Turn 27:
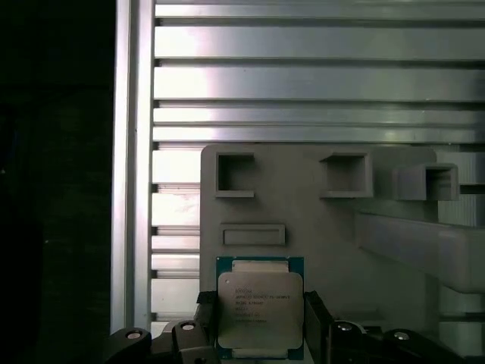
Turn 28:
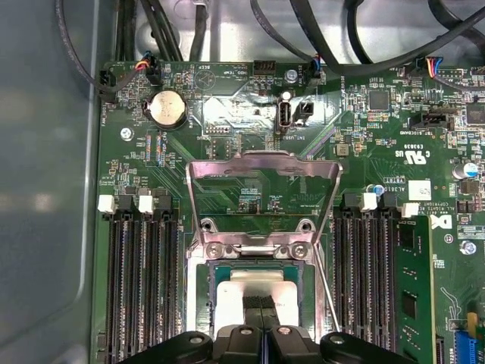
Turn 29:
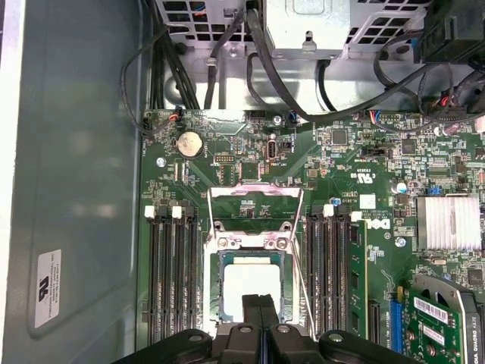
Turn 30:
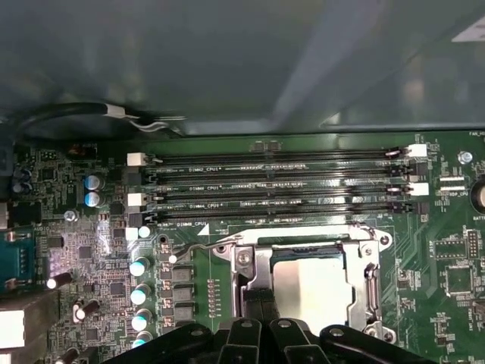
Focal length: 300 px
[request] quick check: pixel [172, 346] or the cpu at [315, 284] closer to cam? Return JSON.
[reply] {"result": "pixel [172, 346]"}
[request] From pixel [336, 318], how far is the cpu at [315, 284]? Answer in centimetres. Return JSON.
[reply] {"result_cm": 2.2}
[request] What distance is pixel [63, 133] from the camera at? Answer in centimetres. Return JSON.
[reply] {"result_cm": 14.5}
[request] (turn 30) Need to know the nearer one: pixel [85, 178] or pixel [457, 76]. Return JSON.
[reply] {"result": "pixel [457, 76]"}
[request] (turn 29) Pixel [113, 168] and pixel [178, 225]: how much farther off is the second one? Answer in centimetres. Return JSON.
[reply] {"result_cm": 3.9}
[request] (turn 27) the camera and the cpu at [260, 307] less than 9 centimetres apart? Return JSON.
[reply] {"result": false}
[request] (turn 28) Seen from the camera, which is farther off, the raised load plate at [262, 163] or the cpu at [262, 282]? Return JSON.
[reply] {"result": "cpu"}
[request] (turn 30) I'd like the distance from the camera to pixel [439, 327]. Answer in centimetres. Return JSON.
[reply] {"result_cm": 17.4}
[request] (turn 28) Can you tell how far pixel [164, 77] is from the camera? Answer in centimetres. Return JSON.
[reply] {"result_cm": 17.6}
